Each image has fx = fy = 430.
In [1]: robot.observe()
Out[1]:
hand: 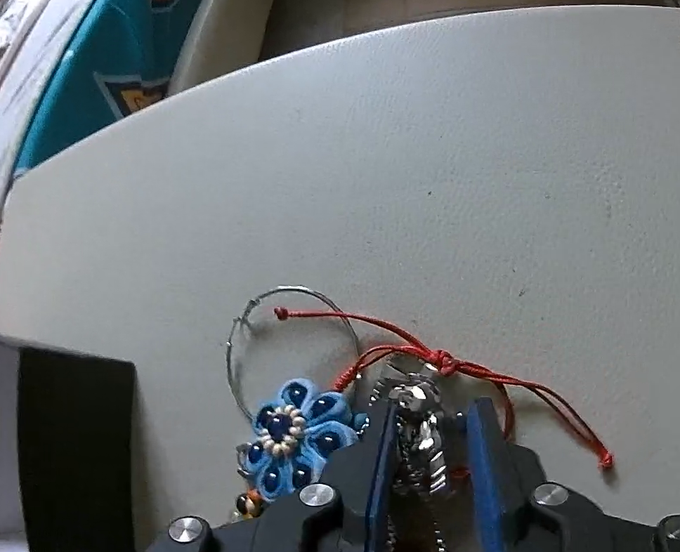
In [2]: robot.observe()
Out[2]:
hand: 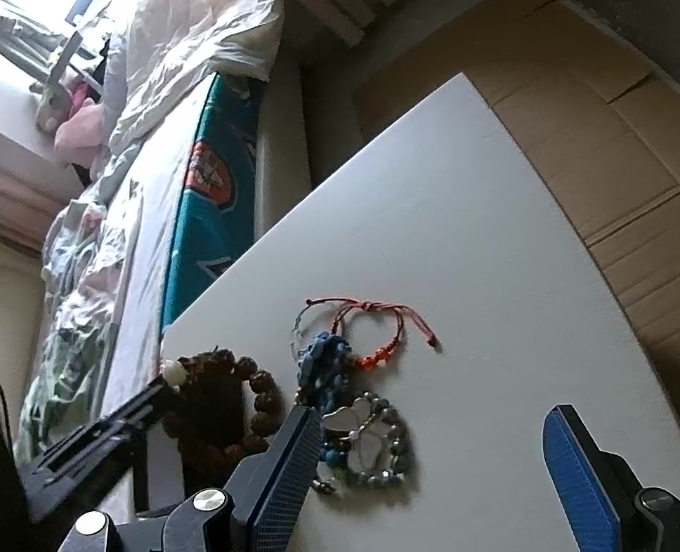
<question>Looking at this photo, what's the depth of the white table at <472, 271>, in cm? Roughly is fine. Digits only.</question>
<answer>23</answer>
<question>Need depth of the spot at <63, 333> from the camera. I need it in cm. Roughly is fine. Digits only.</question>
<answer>75</answer>
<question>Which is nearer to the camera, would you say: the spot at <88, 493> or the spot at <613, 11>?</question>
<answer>spot at <88, 493></answer>
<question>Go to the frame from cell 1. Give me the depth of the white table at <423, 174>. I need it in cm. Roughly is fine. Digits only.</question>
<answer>14</answer>
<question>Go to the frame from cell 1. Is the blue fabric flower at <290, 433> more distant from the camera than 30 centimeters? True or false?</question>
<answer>False</answer>
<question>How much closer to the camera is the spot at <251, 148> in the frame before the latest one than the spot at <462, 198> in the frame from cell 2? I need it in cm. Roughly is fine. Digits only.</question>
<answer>8</answer>
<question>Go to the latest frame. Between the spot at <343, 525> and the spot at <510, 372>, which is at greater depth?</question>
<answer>spot at <343, 525></answer>
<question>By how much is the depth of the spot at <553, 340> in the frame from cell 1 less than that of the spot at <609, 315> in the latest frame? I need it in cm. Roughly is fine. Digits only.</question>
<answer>5</answer>
